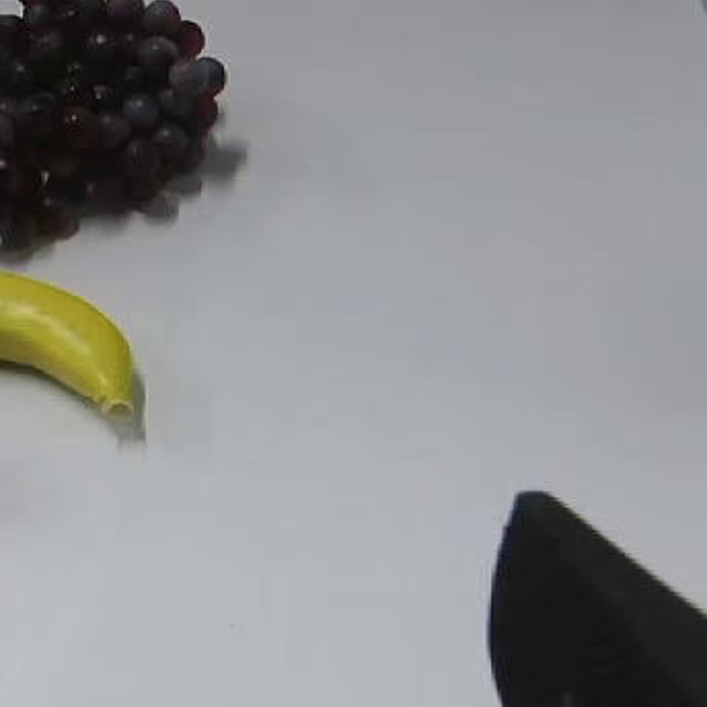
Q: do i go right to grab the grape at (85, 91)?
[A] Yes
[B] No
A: B
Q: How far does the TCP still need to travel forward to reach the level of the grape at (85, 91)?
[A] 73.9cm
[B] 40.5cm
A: B
